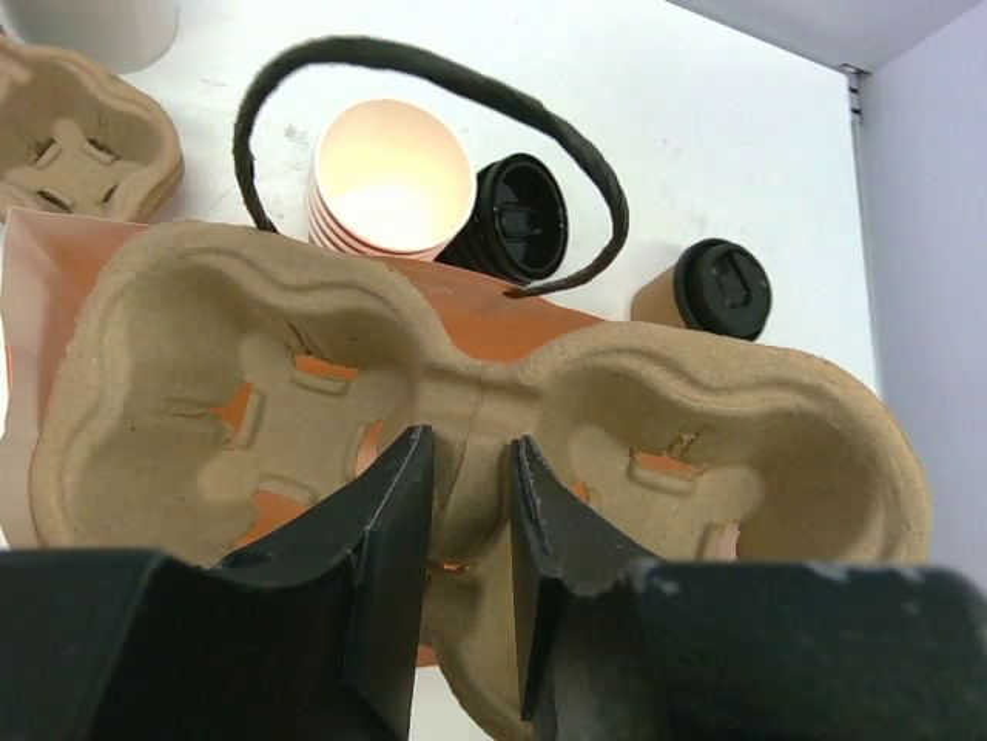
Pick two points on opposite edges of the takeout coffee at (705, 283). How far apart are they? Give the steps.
True span ≈ 8.6 cm
Edges: (659, 276), (770, 295)
Apparent span = √((770 - 659)² + (295 - 276)²) = 113 px
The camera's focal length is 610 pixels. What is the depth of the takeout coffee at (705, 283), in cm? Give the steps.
Distance from the camera = focal length · true span / apparent span = 610 · 8.6 / 113 = 46.4 cm
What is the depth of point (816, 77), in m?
0.712
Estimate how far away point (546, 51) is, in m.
0.561
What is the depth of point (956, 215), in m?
0.654
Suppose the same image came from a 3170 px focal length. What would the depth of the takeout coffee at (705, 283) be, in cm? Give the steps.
Distance from the camera = focal length · true span / apparent span = 3170 · 8.6 / 113 = 241.3 cm
